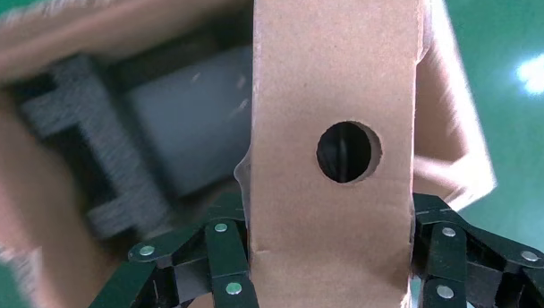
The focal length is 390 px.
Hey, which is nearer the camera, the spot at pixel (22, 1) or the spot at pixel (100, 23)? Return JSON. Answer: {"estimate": "spot at pixel (100, 23)"}
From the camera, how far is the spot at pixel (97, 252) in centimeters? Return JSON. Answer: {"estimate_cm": 47.1}
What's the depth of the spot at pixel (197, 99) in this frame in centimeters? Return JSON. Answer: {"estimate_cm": 56.7}
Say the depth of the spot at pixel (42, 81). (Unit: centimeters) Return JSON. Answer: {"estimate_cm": 45.6}
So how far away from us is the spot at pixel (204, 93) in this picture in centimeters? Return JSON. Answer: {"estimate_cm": 56.8}
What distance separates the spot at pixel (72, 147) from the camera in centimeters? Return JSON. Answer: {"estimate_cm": 49.4}
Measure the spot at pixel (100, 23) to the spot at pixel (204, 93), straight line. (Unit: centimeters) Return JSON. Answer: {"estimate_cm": 19.9}
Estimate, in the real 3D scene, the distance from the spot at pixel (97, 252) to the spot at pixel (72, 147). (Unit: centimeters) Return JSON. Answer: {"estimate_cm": 13.2}
